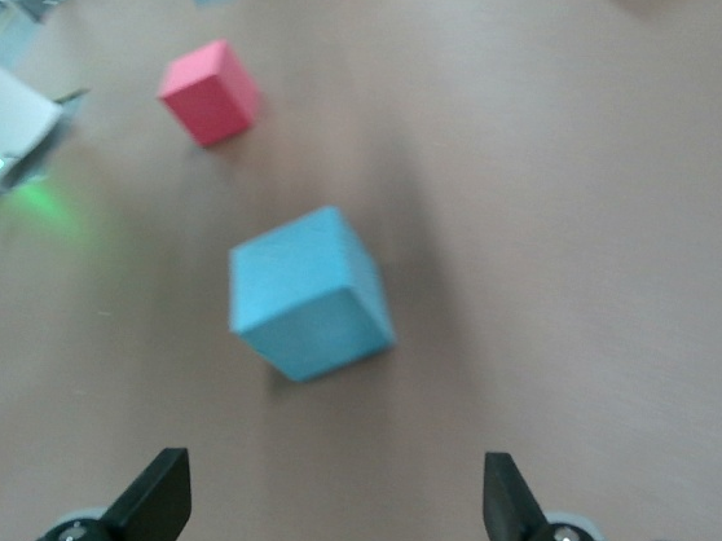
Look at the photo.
camera-to-green glow at pixel (54, 209) distance: 55 centimetres
farther item, the red cube at pixel (210, 93) vs the light blue foam cube at pixel (306, 293): the red cube
the brown table at pixel (577, 264) camera range: 26 centimetres
